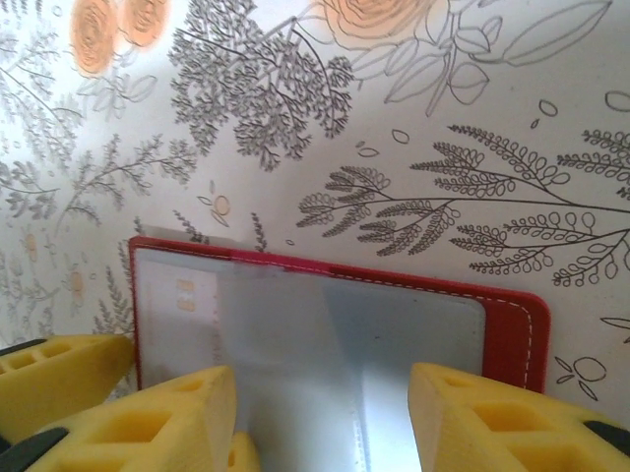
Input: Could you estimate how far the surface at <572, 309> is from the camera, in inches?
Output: ~3.4 in
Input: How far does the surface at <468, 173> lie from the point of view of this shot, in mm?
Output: ~95 mm
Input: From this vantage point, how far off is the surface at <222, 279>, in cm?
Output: ~13.9 cm
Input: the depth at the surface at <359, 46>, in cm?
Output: ~10.8 cm
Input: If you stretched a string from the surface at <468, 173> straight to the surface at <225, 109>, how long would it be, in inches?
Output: ~3.4 in
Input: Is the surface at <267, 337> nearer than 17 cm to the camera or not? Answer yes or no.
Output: Yes
